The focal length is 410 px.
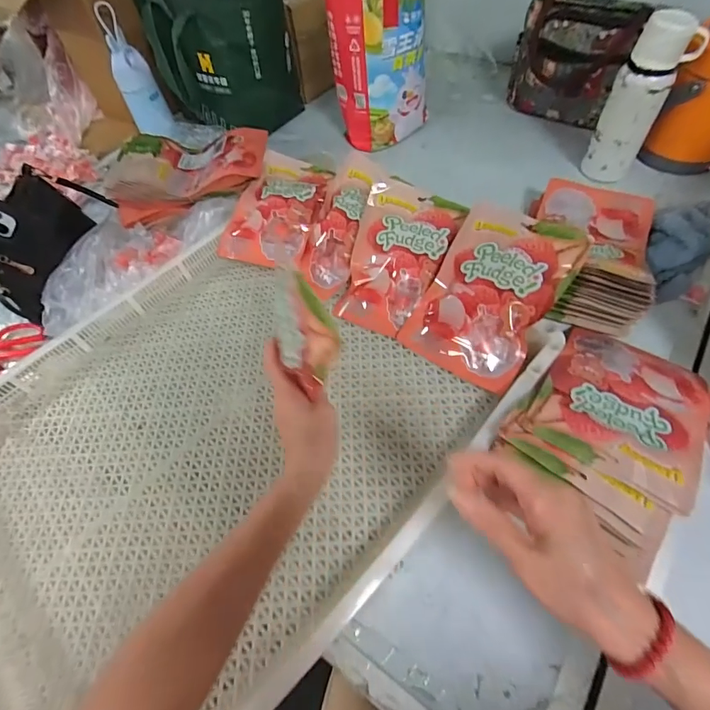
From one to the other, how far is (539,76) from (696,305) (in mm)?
541

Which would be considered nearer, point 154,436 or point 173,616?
point 173,616

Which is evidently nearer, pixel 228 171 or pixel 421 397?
pixel 421 397

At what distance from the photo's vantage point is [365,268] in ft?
1.906

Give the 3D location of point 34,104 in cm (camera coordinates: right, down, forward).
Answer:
(-84.6, -66.1, 109.0)

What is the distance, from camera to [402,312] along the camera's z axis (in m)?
0.562

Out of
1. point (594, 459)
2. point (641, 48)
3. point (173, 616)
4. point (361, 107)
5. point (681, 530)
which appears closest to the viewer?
point (173, 616)

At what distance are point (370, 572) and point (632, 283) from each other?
1.542 ft

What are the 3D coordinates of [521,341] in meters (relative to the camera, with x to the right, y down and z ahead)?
(0.201, -0.016, 0.499)

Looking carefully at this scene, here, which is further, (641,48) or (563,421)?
(641,48)

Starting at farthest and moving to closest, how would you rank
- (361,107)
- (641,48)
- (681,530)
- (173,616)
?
(361,107) > (641,48) > (681,530) > (173,616)

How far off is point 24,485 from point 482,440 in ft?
1.804

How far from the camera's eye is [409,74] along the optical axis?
2.475 feet

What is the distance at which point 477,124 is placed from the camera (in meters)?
0.878

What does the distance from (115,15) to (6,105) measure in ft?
2.127

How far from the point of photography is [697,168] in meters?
0.715

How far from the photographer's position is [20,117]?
3.546ft

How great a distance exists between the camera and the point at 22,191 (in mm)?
667

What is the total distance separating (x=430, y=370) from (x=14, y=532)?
20.65 inches

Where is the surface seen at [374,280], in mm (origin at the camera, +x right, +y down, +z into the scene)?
(27, -103, 568)

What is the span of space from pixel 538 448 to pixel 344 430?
0.703 ft

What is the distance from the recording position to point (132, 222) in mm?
720

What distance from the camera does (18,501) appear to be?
19.49 inches
